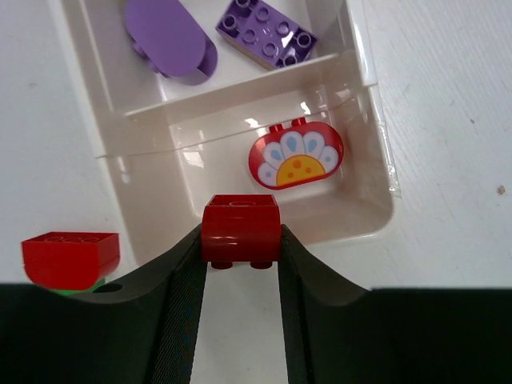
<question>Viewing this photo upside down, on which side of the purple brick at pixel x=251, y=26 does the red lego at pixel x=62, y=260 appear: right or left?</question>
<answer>right</answer>
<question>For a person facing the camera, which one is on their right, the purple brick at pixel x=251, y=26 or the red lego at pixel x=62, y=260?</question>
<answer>the red lego</answer>
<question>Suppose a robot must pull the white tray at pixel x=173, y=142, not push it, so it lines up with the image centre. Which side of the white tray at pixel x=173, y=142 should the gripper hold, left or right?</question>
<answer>right</answer>
